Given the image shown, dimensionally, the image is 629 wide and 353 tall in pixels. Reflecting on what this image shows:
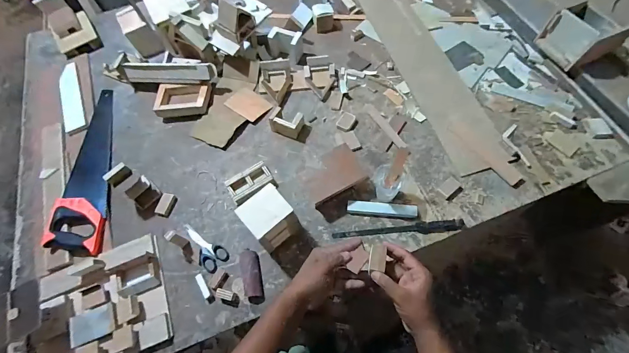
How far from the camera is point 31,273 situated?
0.74 metres

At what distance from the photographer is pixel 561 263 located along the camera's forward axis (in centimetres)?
137.3

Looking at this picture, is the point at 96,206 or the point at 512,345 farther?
the point at 512,345

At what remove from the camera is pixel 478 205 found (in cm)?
73.8

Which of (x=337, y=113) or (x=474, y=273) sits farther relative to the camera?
(x=474, y=273)

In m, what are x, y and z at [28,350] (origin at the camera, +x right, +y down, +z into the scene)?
(-0.609, 0.371, 0.639)

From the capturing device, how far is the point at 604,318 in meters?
1.29

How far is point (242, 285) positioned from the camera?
26.59 inches

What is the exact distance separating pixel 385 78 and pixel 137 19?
84.2cm

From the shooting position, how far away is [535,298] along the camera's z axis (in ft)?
4.45

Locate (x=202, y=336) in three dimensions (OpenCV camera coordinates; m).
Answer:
(-0.239, 0.344, 0.642)

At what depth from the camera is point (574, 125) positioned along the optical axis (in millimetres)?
818

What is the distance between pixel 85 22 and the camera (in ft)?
3.50

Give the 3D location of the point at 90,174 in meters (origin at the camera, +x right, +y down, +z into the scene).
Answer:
(-0.602, -0.006, 0.808)

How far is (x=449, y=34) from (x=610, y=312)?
1388mm

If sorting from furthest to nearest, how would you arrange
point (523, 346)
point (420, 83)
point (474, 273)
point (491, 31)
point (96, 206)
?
point (474, 273), point (523, 346), point (491, 31), point (420, 83), point (96, 206)

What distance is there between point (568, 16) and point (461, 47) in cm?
26.5

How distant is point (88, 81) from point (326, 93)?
779 mm

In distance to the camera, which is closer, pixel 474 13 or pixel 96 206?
pixel 96 206

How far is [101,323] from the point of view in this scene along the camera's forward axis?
25.22 inches

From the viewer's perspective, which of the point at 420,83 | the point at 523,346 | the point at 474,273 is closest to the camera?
the point at 420,83

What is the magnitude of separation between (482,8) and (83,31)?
139.2 centimetres

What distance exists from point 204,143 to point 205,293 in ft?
1.32
